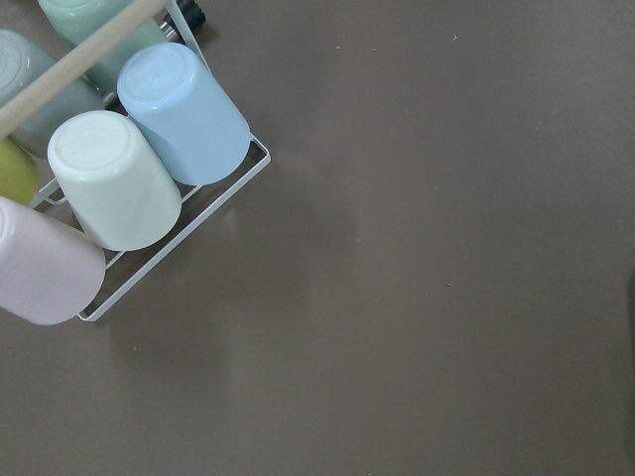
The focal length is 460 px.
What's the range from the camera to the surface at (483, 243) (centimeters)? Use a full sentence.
From the lens, the surface at (483, 243) is about 42.2 centimeters away.
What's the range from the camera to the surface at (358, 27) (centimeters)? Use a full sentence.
From the lens, the surface at (358, 27) is about 47.8 centimeters away.
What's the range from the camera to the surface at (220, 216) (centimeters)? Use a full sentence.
From the lens, the surface at (220, 216) is about 43.9 centimeters away.
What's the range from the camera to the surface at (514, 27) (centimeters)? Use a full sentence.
From the lens, the surface at (514, 27) is about 47.1 centimeters away.
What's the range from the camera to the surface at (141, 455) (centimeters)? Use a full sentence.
From the lens, the surface at (141, 455) is about 39.3 centimeters away.
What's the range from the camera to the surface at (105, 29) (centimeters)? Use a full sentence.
From the lens, the surface at (105, 29) is about 29.0 centimeters away.
